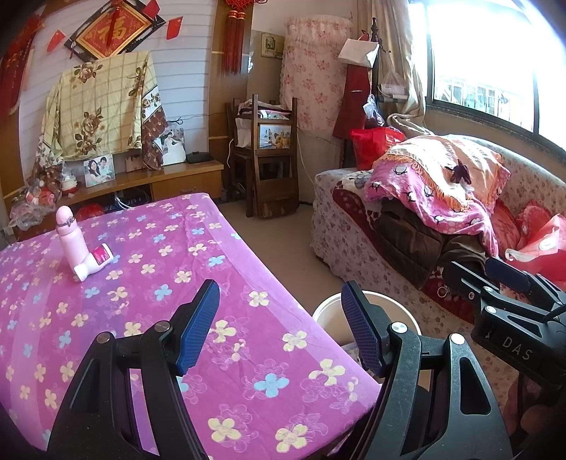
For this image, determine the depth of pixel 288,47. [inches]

approx. 52.4 in

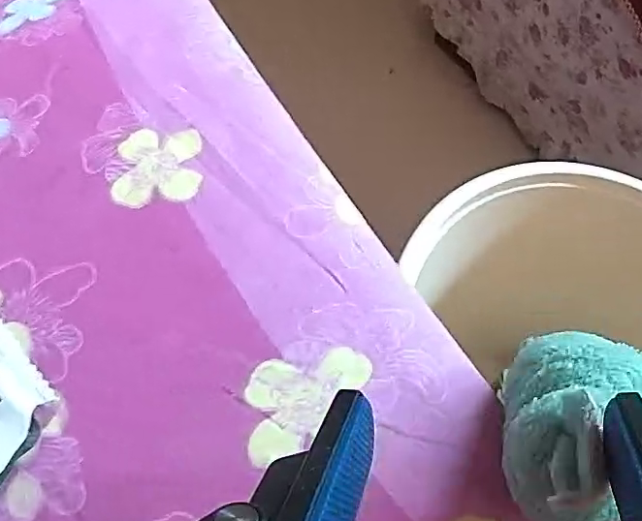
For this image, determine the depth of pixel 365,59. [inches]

approx. 37.8 in

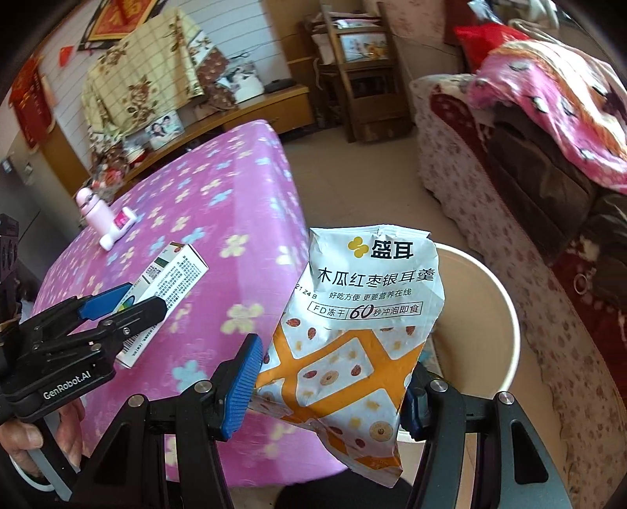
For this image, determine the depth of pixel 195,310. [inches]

approx. 9.7 in

